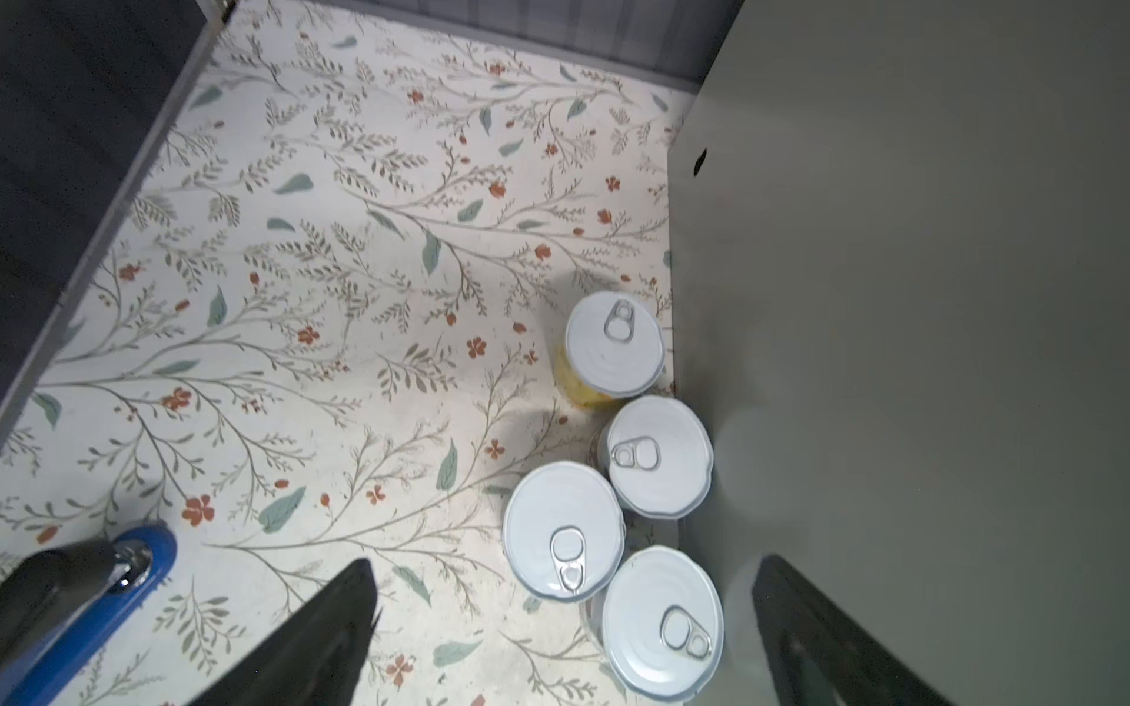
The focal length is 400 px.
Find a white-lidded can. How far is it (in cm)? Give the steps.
Location: (562, 520)
Opposite edges: (502, 526), (624, 536)
Apparent size = √((624 − 502)² + (536 − 526)²) = 122 px
True size ≈ 7.4 cm
Distance from the camera = focal length × true size ÷ apparent size = 400 × 7.4 ÷ 122 = 24.3 cm
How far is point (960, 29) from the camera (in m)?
0.139
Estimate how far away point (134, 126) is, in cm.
37.3
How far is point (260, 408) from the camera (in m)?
0.287
